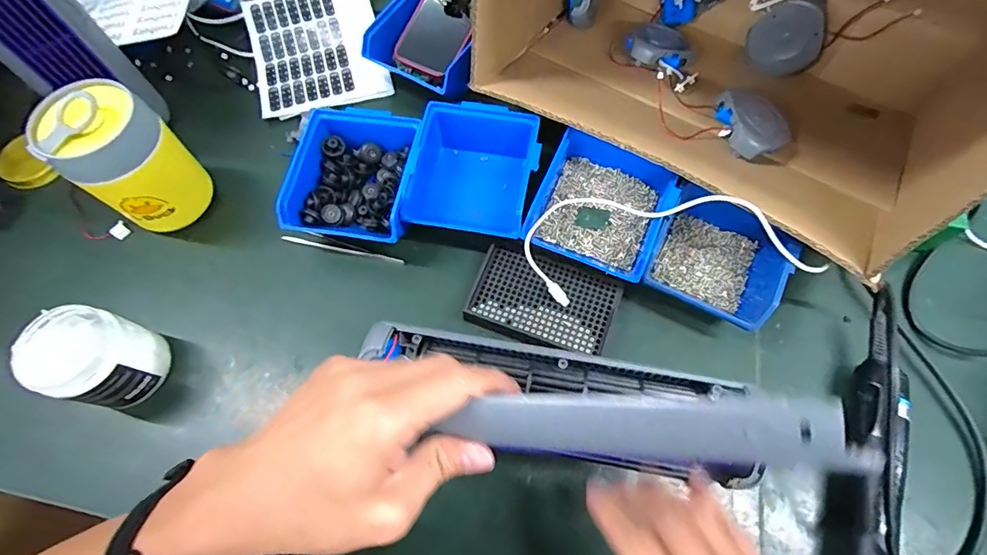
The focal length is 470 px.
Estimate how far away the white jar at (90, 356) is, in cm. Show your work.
Endpoints: (12, 342), (169, 371)
Real size: about 13.7 cm
Size in the image = sqrt((169 - 12)^2 + (371 - 342)^2) = 160 px
Distance from the camera = focal length * real size / size in the image = 470 * 13.7 / 160 = 40.2 cm
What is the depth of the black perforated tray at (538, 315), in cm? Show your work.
Endpoints: (475, 279), (611, 322)
Real size: about 13.7 cm
Size in the image = sqrt((611 - 475)^2 + (322 - 279)^2) = 143 px
Distance from the camera = focal length * real size / size in the image = 470 * 13.7 / 143 = 45.0 cm
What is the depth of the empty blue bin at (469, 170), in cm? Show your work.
Endpoints: (412, 149), (537, 169)
Real size: about 13.2 cm
Size in the image = sqrt((537 - 412)^2 + (169 - 149)^2) = 127 px
Distance from the camera = focal length * real size / size in the image = 470 * 13.2 / 127 = 48.9 cm
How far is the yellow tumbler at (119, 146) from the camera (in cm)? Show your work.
Endpoints: (45, 96), (204, 212)
Real size: about 19.2 cm
Size in the image = sqrt((204 - 45)^2 + (212 - 96)^2) = 197 px
Distance from the camera = focal length * real size / size in the image = 470 * 19.2 / 197 = 45.8 cm
